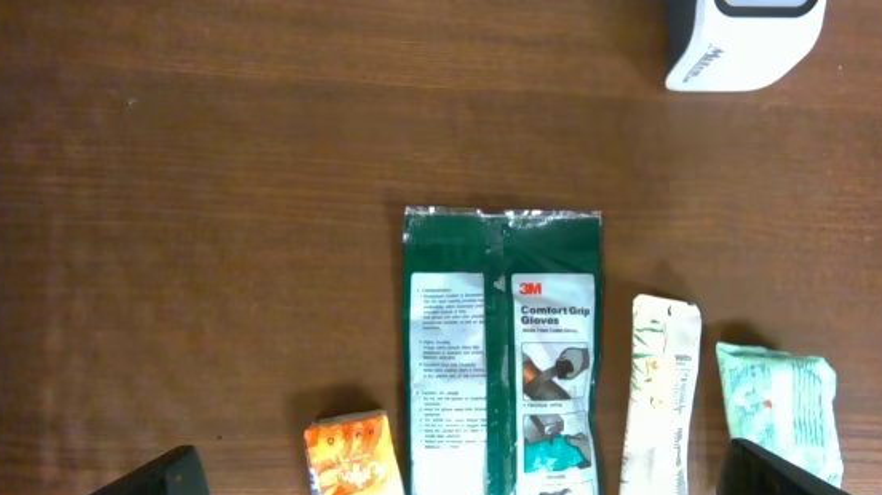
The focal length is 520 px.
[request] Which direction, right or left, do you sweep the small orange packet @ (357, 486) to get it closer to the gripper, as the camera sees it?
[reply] Right
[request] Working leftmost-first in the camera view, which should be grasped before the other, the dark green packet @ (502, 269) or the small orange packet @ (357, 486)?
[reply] The small orange packet
